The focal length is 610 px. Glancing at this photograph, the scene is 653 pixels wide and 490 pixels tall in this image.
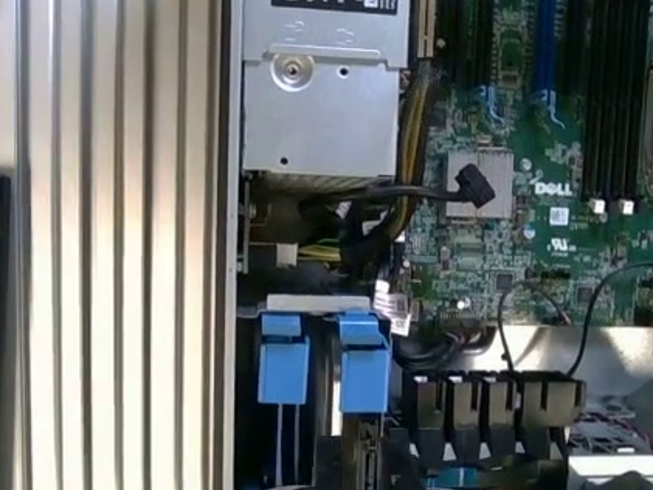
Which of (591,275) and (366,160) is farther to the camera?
(591,275)

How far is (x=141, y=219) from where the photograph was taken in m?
0.408

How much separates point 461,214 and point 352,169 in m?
0.170

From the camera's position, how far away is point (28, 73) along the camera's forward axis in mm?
396

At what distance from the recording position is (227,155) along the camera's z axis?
0.797 feet

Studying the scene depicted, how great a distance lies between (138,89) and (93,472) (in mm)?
263

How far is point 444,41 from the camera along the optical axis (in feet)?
1.286

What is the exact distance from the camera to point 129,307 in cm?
40.9

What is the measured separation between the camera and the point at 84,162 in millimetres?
402

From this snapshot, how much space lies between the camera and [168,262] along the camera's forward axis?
410mm

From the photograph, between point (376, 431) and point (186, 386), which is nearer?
point (376, 431)

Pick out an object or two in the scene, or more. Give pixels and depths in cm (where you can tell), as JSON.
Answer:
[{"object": "disk", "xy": [363, 368], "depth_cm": 26.4}, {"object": "black cables", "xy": [363, 225]}, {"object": "dark connector strip", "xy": [363, 483], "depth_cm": 27.1}, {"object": "green motherboard", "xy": [549, 203], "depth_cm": 42.0}]

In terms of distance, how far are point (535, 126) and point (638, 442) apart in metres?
0.212

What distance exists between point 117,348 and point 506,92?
0.312 meters

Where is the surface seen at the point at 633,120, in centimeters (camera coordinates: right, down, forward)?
(20.7, -8.4, 42.0)

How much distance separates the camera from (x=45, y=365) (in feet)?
1.327

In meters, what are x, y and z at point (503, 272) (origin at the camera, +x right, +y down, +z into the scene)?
(0.121, 0.019, 0.418)

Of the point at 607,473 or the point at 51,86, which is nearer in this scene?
the point at 607,473
